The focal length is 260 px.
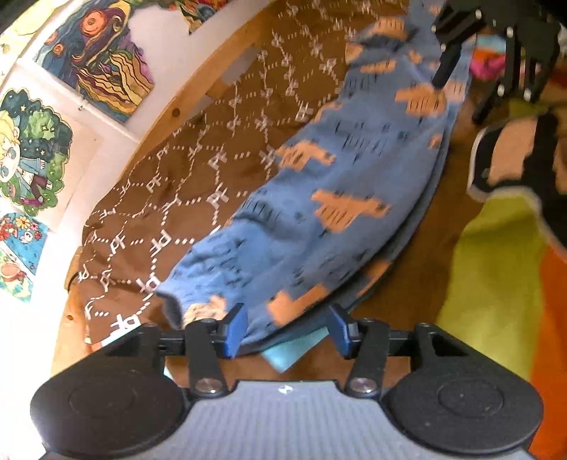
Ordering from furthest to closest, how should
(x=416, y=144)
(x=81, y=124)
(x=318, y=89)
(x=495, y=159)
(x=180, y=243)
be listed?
(x=81, y=124), (x=318, y=89), (x=180, y=243), (x=416, y=144), (x=495, y=159)

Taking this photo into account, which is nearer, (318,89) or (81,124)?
(318,89)

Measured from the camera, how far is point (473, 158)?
0.17 metres

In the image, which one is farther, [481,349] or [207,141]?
[207,141]

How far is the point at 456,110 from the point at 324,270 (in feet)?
0.69

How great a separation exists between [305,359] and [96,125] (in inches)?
25.57

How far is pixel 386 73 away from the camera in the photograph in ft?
0.89

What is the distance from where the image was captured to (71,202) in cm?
47.3

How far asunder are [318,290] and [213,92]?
54.4 centimetres

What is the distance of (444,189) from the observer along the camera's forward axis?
0.19m

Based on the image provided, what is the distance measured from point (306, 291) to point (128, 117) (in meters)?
0.59

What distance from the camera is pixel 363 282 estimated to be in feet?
0.60

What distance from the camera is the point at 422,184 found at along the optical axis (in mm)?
200

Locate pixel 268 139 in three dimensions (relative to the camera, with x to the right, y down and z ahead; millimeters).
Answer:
(-20, -152, 368)

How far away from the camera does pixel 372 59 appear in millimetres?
282

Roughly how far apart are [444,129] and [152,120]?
607 mm

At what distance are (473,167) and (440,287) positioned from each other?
115 millimetres

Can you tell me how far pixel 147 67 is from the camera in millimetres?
468

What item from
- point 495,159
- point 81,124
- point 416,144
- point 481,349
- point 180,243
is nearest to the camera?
point 481,349

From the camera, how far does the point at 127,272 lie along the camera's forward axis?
26.7cm

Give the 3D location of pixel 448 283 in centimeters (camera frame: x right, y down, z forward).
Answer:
(10.5, 2.7, 13.8)

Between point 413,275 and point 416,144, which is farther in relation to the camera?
point 416,144

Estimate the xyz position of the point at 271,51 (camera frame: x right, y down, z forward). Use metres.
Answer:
(-0.025, -0.442, 0.484)
